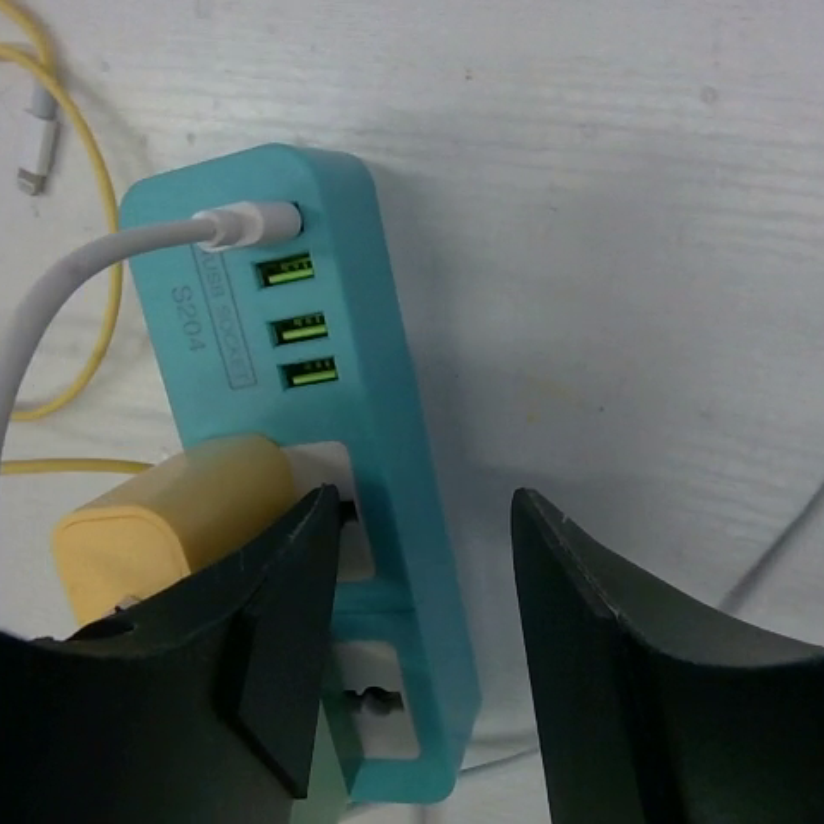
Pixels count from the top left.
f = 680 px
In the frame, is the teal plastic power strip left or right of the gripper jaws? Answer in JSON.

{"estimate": "left"}

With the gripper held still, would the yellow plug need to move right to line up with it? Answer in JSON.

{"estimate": true}

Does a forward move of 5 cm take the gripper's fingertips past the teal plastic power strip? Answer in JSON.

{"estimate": true}

